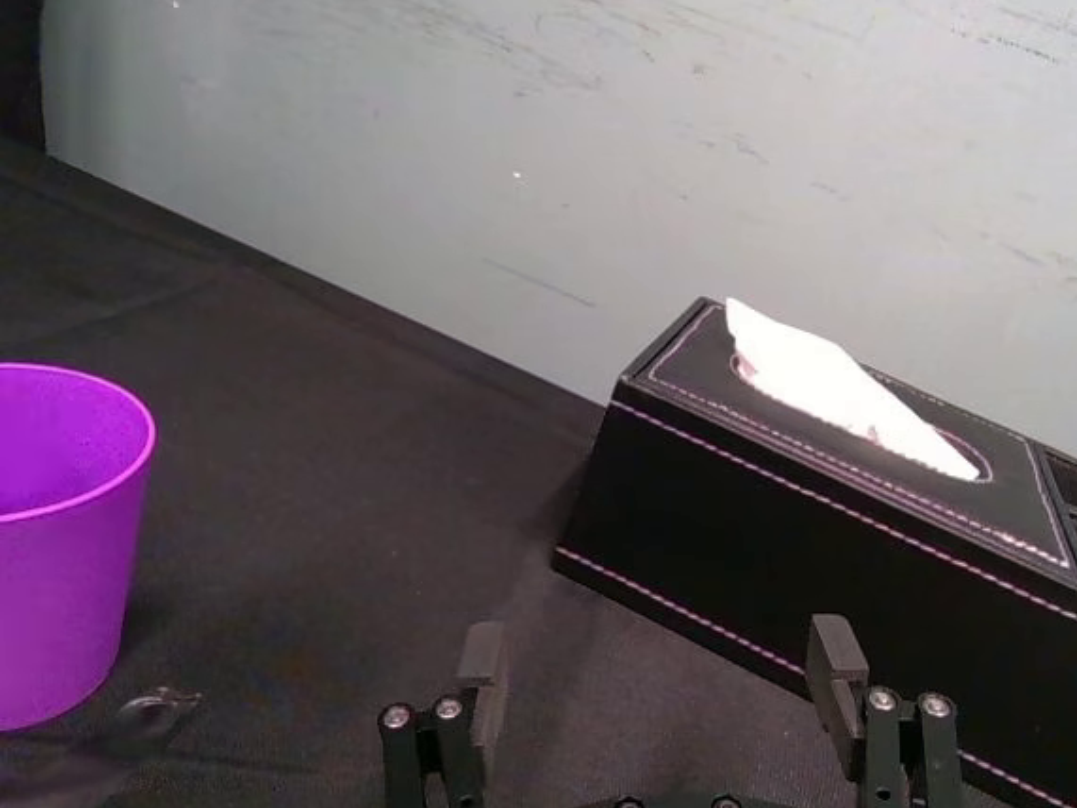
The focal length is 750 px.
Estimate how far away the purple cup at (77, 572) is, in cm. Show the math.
Real span ~ 9.1 cm
Edges: (77, 372), (77, 703)
Span in pixels = 703 - 372 = 331 px
Depth = focal length * real span / span in pixels = 750 * 9.1 / 331 = 20.6 cm
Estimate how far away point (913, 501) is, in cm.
25.4
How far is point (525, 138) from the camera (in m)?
0.664
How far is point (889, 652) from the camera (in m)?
0.271
